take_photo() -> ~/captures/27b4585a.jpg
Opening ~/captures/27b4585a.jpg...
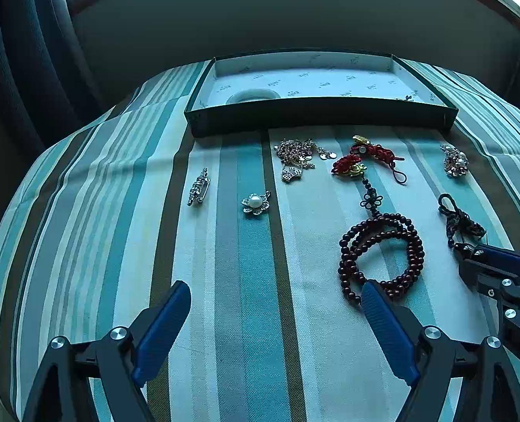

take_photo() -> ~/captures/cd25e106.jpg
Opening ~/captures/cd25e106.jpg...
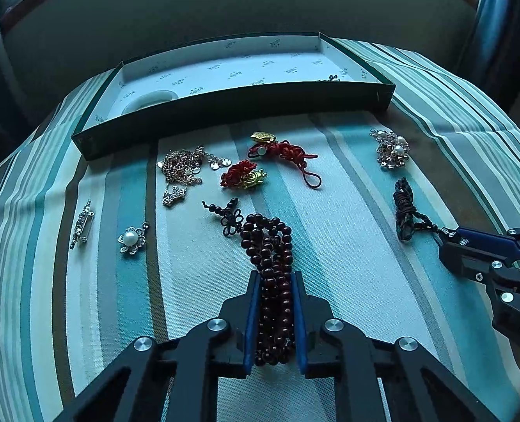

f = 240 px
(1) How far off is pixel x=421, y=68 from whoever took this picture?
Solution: 394 millimeters
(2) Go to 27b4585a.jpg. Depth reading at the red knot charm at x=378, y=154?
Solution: 199 millimeters
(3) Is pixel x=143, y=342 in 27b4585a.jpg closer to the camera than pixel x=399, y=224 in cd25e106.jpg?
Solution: yes
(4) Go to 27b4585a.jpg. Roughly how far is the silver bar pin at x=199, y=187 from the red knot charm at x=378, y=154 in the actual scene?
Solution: 165 millimeters
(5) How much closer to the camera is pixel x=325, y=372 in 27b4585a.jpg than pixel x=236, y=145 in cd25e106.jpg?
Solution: 83 millimeters
